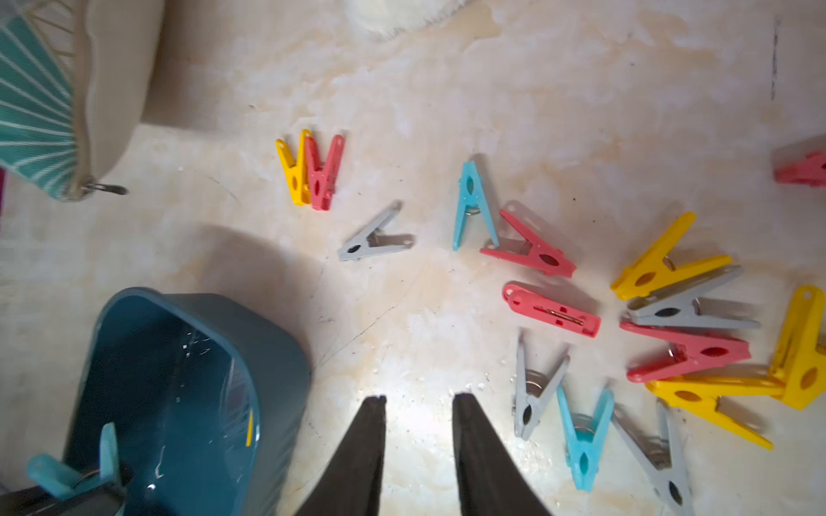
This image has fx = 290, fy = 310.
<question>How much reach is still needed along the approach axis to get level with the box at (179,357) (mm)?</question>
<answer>138</answer>
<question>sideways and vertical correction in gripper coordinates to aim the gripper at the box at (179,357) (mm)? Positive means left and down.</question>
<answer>[+227, +113]</answer>
